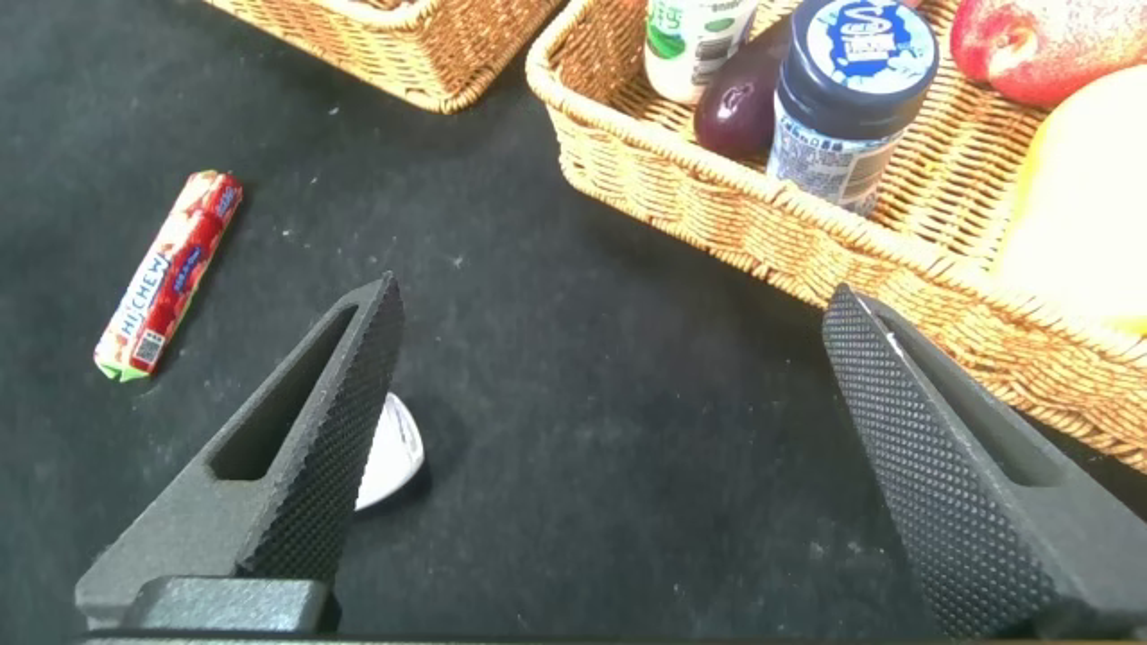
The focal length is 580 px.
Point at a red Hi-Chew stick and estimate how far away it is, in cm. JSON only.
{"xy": [169, 271], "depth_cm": 32.9}
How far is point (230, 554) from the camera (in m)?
0.068
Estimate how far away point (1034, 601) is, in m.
0.068
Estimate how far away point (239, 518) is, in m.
0.073
